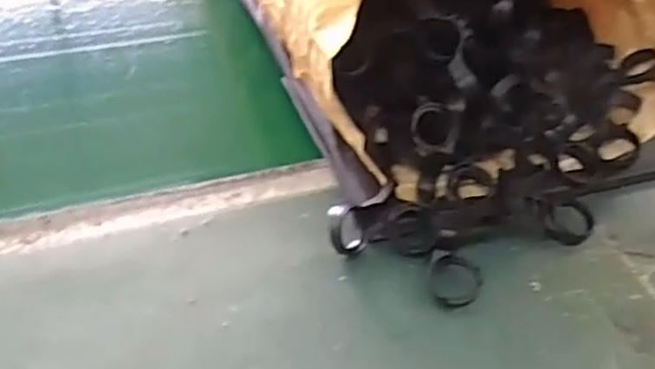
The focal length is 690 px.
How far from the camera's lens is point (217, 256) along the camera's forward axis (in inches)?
21.93

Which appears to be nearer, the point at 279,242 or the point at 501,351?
the point at 501,351

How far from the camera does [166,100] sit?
0.738m

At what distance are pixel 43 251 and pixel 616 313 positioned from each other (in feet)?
1.504

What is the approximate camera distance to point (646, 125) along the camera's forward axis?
0.669m

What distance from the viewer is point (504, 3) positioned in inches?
23.35

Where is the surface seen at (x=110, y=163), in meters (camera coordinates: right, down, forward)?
(-0.217, -0.021, 0.688)

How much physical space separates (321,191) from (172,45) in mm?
289

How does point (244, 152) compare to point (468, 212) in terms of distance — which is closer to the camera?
point (468, 212)

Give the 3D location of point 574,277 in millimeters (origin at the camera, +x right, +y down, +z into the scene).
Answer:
(205, 77, 569)

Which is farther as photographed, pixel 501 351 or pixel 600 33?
pixel 600 33

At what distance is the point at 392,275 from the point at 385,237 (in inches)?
1.31

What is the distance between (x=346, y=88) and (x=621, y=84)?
0.926ft

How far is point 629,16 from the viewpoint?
0.699 metres

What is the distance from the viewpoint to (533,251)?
1.930 feet

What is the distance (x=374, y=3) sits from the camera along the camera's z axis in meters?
0.588

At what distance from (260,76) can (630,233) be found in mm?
460

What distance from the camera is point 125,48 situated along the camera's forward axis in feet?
2.514

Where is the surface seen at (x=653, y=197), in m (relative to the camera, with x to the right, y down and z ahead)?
(0.314, 0.012, 0.662)

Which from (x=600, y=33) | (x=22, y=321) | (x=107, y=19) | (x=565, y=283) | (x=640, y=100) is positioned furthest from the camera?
(x=107, y=19)

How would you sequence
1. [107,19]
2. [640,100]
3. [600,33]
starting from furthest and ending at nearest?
1. [107,19]
2. [600,33]
3. [640,100]

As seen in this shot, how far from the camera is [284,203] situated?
60.6cm

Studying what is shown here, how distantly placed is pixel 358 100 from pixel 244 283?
18.7 centimetres
